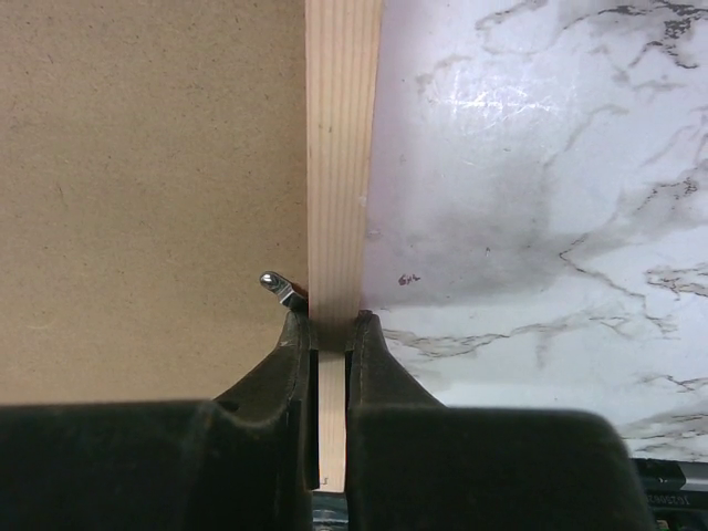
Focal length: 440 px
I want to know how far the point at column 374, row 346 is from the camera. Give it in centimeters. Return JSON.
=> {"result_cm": 10.9}
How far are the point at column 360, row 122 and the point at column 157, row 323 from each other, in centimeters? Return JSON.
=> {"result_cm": 11.7}
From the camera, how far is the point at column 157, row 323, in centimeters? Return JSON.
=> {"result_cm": 17.1}
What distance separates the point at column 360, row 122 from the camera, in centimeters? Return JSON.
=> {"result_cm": 11.0}
